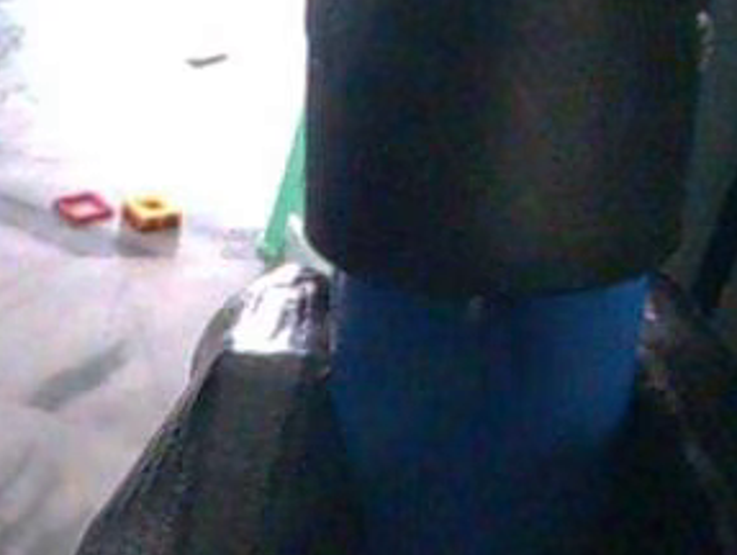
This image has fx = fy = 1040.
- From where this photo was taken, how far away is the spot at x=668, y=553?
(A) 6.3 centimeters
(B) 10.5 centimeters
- A
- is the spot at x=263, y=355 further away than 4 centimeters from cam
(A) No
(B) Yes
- B
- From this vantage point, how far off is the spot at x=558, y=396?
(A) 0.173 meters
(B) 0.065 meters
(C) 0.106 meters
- B
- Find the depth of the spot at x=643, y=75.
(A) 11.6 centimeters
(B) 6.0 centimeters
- B
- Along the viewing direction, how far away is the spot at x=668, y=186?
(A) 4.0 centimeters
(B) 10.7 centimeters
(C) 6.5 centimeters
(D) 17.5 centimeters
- C
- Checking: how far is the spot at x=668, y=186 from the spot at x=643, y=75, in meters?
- 0.008 meters
